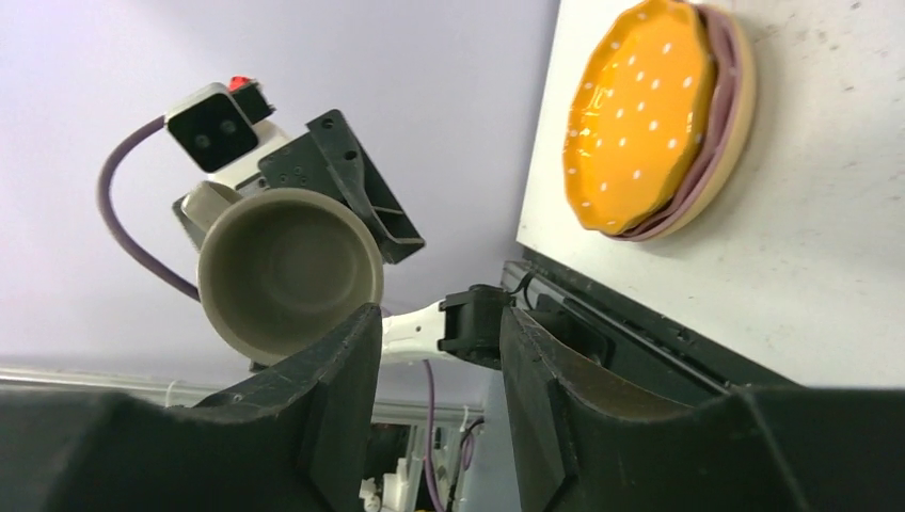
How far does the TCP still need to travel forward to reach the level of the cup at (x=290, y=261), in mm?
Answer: 40
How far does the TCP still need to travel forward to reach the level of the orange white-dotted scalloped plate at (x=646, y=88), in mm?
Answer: 270
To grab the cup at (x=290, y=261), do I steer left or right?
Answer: left
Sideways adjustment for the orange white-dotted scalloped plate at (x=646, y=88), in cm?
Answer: right: 16.7
